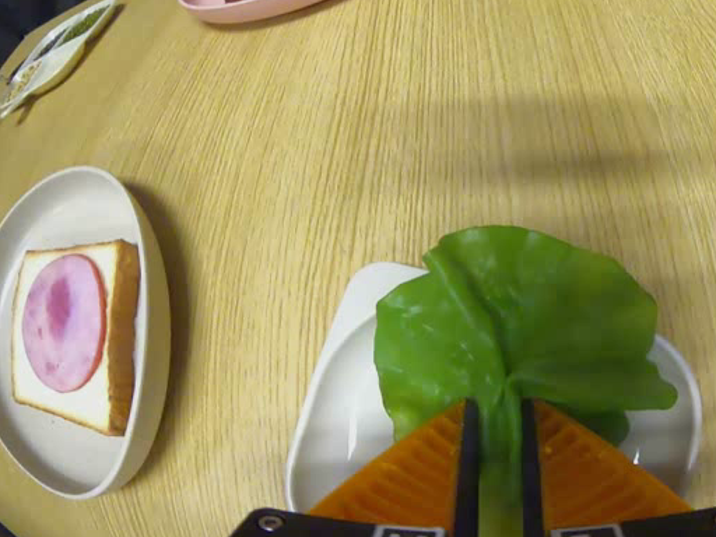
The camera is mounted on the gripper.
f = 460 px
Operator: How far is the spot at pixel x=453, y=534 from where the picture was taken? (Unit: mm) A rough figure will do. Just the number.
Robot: 77
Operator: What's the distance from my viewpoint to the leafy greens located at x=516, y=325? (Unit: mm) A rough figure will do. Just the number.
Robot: 143
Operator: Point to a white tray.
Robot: x=337, y=400
